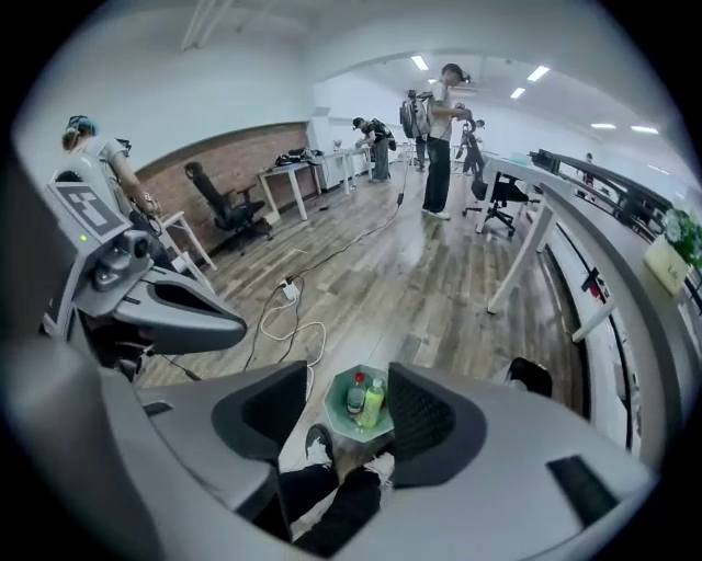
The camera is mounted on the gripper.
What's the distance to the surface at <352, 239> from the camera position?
Approx. 155.9 cm
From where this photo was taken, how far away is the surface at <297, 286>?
Approx. 119.1 cm
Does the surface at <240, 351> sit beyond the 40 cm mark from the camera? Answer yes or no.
Yes
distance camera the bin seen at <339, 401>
Approx. 52.5 cm
